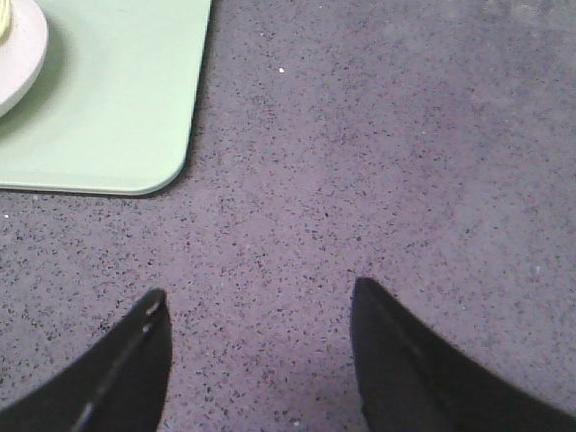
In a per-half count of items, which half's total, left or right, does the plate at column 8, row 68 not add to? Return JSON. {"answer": "right"}
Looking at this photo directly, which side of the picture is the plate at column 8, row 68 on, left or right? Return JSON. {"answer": "left"}
